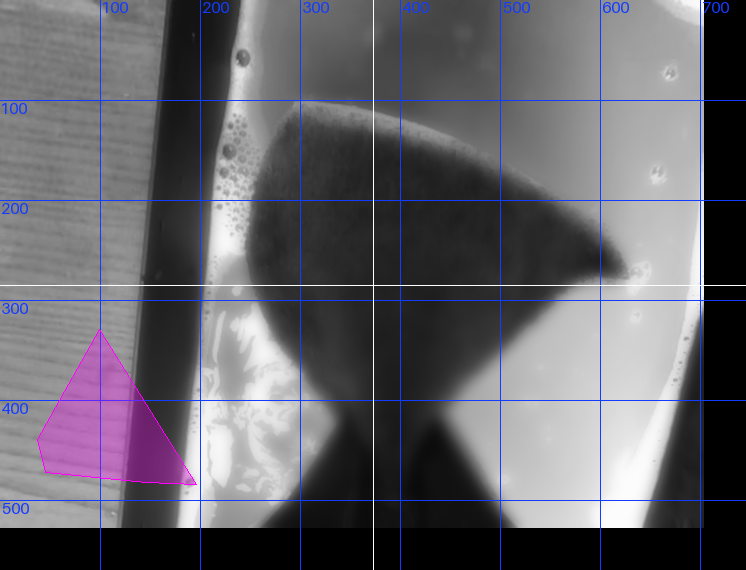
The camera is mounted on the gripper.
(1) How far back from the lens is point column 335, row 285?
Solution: From the look of it, point column 335, row 285 is 8.2 centimetres from the camera.
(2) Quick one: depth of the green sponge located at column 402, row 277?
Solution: The depth of the green sponge located at column 402, row 277 is 7.9 centimetres.
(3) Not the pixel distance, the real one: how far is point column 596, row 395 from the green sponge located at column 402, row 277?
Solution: A straight line from point column 596, row 395 to the green sponge located at column 402, row 277 would be 13.0 centimetres long.
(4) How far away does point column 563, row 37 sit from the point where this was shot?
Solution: From where the picture was taken, point column 563, row 37 is about 15.1 centimetres away.
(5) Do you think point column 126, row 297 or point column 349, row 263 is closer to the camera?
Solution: Comparing point column 126, row 297 with point column 349, row 263, the nearer to the camera is point column 349, row 263.
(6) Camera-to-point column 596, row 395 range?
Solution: The distance between the lens and point column 596, row 395 is 16.9 centimetres.
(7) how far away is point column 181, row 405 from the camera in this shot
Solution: The depth of point column 181, row 405 is 16.6 centimetres.
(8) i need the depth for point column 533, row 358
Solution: The depth of point column 533, row 358 is 16.8 centimetres.
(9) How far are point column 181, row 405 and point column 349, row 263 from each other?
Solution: Measured point to point, point column 181, row 405 and point column 349, row 263 are 11.3 centimetres apart.
